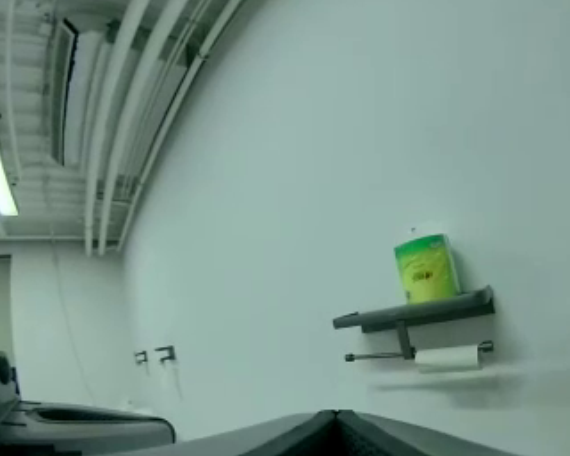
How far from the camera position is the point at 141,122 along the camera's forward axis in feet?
6.185

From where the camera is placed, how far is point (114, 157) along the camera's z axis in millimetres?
1983

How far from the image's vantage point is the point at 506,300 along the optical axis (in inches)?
12.87

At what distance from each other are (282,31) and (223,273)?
0.958 metres

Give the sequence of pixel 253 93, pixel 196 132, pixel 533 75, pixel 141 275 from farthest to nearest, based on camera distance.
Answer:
pixel 141 275
pixel 196 132
pixel 253 93
pixel 533 75

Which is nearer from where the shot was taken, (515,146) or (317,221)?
(515,146)

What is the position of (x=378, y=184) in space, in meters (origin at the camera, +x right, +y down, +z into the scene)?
(0.195, -0.096, 0.548)

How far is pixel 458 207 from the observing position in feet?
1.343

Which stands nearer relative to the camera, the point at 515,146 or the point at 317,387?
the point at 515,146

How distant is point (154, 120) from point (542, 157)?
219.3 centimetres

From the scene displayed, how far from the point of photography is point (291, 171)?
0.789 meters

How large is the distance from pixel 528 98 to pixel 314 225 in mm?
534

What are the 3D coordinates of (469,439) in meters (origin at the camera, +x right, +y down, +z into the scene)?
(0.325, 0.382, 0.323)

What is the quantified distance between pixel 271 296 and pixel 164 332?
1357 millimetres

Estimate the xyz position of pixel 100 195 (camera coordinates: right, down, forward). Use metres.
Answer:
(-1.801, -0.357, 2.484)

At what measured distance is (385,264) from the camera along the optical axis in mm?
517

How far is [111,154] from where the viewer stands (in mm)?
1959

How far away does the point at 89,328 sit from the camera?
2963 mm

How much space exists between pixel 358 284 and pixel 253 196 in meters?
0.512

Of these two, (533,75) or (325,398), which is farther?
(325,398)

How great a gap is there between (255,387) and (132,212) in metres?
2.484

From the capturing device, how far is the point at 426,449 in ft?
0.203

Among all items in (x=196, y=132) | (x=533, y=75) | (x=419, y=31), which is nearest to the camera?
(x=533, y=75)
